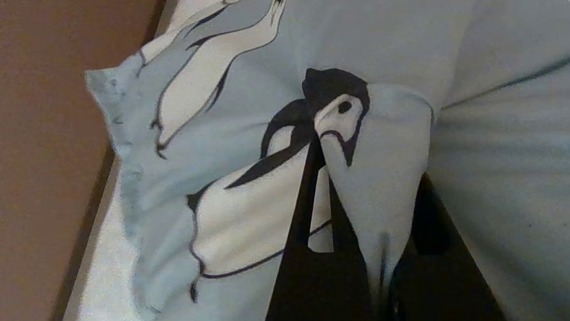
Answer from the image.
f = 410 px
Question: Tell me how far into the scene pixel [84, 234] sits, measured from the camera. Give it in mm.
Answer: Maybe 1620 millimeters.

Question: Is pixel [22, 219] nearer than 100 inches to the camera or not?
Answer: yep

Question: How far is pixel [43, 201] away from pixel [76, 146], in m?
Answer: approx 0.225 meters

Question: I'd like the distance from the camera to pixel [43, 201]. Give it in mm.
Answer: Estimated at 1492 millimeters.

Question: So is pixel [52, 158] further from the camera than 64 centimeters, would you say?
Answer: yep

